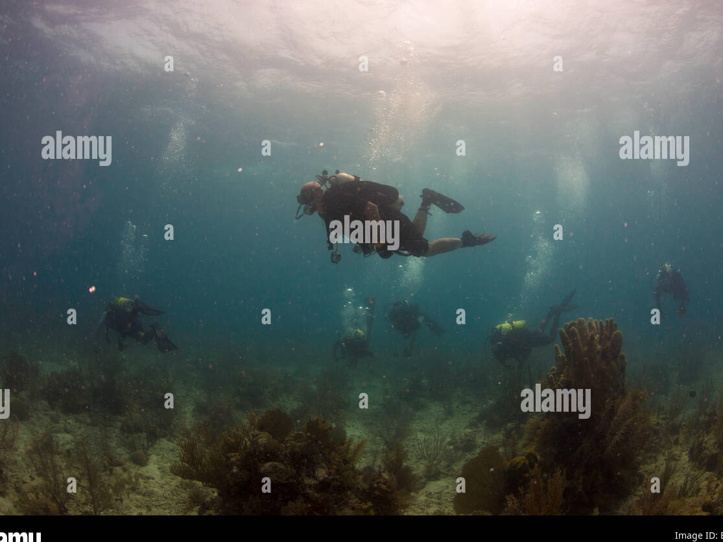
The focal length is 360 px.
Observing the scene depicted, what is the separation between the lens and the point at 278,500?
3.31m

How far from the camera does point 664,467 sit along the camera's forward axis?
497cm

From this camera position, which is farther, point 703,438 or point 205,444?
point 703,438

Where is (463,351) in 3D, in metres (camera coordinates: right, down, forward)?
(6.23, 4.84, 21.95)

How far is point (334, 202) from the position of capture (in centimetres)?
649

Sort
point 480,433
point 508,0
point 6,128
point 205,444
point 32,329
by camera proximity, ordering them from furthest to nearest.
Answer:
point 6,128 → point 32,329 → point 508,0 → point 480,433 → point 205,444

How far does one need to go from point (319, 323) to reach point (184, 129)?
47724 millimetres

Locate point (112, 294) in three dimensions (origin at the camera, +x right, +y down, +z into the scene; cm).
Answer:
(-3711, 339, 5430)

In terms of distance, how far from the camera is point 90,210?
231 feet

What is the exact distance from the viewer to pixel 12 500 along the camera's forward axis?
15.6ft

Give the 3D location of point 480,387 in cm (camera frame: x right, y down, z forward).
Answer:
(418, 406, 1269)

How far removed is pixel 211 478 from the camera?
12.3 feet

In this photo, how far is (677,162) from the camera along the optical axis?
147ft

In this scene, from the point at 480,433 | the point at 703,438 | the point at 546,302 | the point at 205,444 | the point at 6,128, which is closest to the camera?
the point at 205,444

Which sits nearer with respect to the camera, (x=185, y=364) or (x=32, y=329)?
(x=185, y=364)

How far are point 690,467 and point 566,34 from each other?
1836cm

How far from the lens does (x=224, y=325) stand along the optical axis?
40221 mm

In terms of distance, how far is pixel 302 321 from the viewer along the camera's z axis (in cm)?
5496

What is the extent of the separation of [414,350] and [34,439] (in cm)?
1800

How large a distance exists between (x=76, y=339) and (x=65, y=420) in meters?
12.4

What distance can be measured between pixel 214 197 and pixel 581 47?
170 feet

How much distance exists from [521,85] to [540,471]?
2300 centimetres
